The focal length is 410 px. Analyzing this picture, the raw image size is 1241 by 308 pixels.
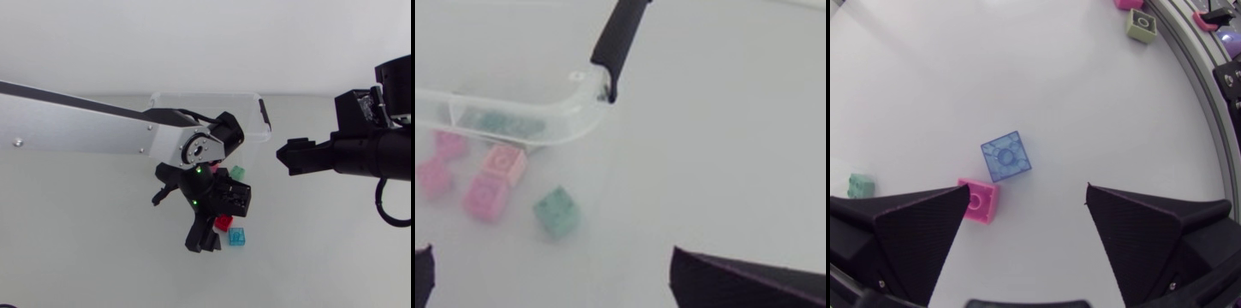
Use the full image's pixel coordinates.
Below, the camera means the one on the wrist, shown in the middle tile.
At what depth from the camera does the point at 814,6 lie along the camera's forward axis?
0.62 meters

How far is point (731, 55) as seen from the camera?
516 mm

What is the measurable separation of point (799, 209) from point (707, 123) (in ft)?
0.44

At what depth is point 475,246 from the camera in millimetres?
337

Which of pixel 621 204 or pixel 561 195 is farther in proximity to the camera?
pixel 621 204

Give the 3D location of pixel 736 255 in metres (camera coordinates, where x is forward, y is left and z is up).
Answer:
(0.332, -0.100, -0.084)

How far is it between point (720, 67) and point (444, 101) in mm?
378

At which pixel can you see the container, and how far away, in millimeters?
(536, 130), 193 millimeters

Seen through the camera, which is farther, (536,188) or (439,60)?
(439,60)

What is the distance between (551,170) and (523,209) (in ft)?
0.29

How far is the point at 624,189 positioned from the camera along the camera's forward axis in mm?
378

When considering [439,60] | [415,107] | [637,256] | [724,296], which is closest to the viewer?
[724,296]

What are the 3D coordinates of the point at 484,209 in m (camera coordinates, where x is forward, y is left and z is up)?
(0.343, 0.118, -0.049)

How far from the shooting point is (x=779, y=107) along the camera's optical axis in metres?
0.45

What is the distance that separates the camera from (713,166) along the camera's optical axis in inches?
15.54

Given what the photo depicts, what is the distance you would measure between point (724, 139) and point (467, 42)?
1.043ft

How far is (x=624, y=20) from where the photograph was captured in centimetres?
23.8

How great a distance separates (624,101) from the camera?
0.46 meters
